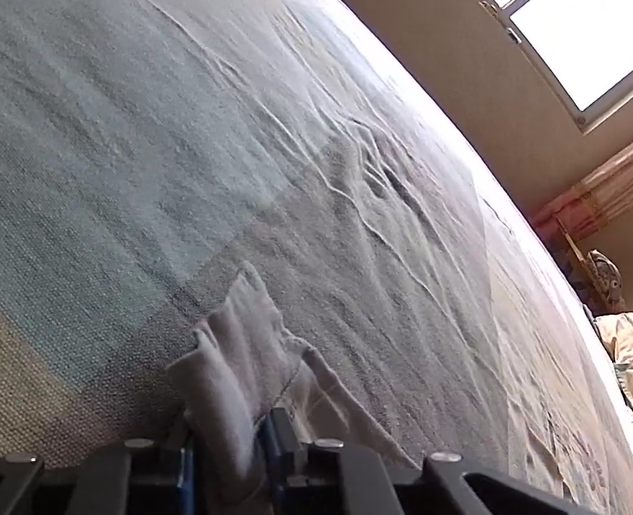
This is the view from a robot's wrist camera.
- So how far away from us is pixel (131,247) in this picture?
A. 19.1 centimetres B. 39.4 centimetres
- A
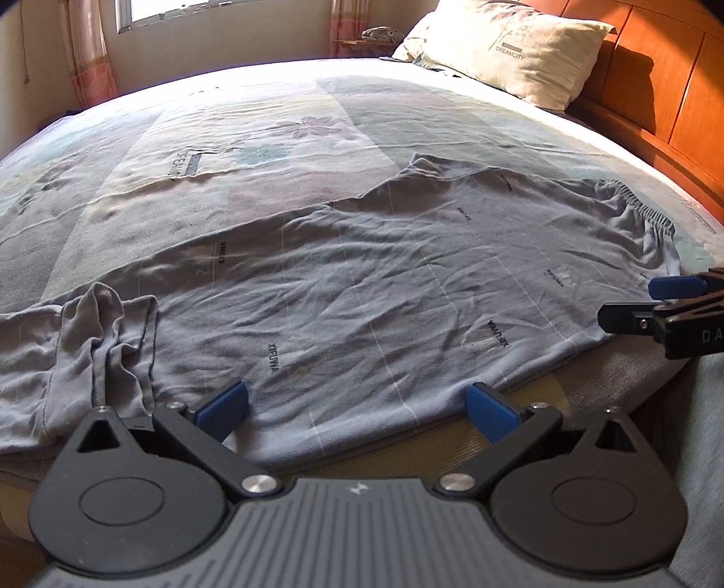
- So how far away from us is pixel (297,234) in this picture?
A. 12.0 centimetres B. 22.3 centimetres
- B
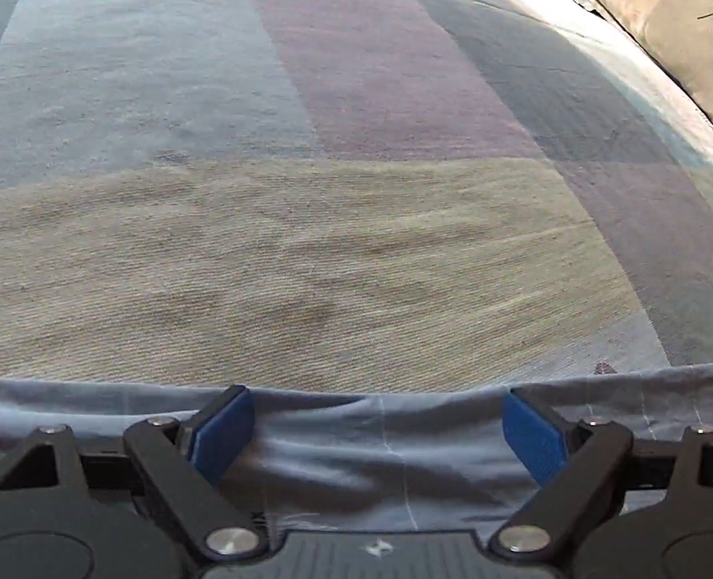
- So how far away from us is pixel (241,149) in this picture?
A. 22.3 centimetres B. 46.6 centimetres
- A
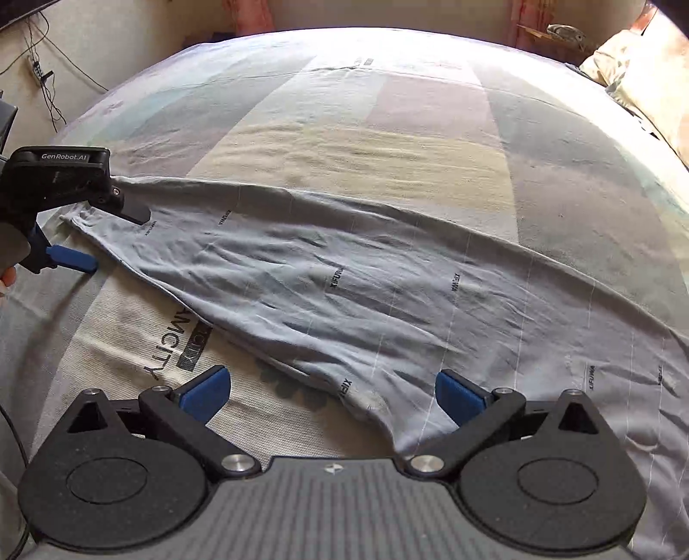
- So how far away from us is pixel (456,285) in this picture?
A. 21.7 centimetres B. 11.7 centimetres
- A
